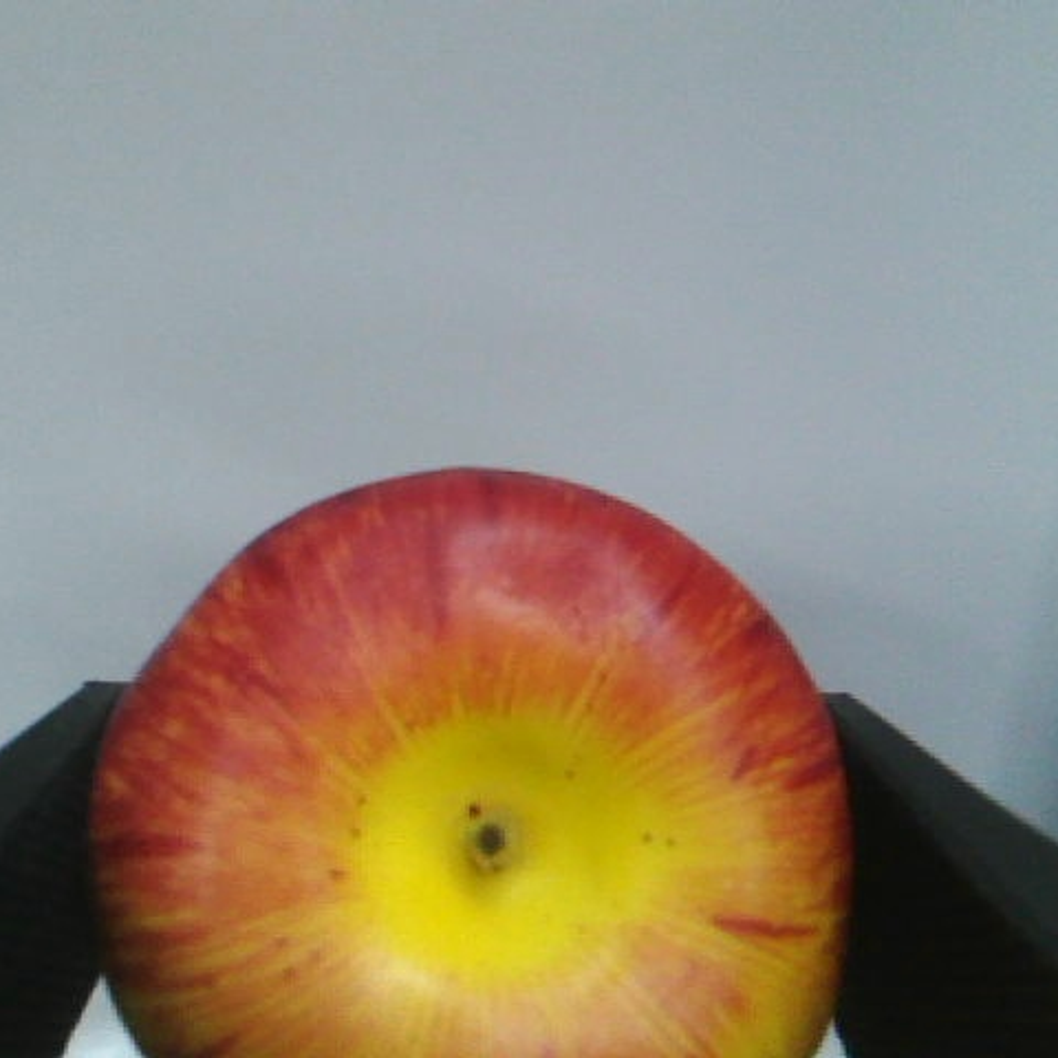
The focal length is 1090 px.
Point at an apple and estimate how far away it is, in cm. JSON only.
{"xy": [474, 770], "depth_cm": 9.1}
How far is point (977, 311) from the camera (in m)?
0.198
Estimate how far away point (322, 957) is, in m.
0.097
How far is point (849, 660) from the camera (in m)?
0.222
